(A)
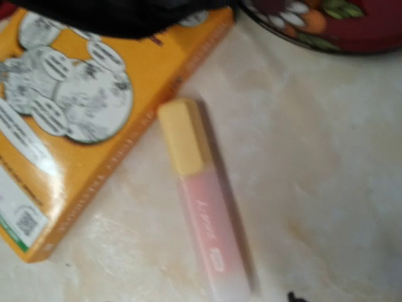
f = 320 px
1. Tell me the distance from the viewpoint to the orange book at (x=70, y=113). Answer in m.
0.181 meters
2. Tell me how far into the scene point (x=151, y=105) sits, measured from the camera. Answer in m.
0.180 meters
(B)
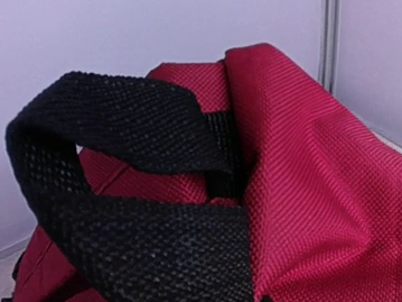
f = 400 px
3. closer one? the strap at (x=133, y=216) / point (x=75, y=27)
the strap at (x=133, y=216)
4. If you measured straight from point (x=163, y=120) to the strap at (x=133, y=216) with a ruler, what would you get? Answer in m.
0.023 meters
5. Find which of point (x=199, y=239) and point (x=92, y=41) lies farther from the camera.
point (x=92, y=41)
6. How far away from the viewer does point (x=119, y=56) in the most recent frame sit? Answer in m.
0.611 meters
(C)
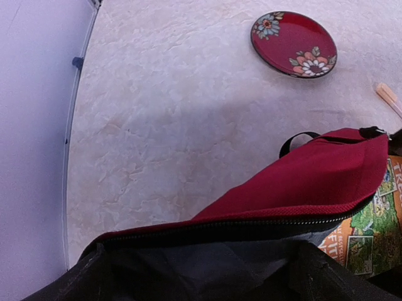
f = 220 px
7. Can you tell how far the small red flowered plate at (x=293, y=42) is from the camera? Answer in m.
0.342 meters
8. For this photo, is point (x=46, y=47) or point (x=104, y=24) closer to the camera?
point (x=46, y=47)
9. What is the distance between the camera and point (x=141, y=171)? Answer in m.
0.323 meters
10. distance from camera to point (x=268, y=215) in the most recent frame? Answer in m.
0.087 meters
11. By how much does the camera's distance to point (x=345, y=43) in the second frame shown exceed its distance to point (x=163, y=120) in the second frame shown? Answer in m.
0.767 meters
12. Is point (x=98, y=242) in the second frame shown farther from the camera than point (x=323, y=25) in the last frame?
no
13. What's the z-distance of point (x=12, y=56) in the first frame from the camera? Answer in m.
0.195 meters
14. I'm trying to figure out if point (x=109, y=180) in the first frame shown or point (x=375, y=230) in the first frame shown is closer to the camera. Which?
point (x=375, y=230) in the first frame shown
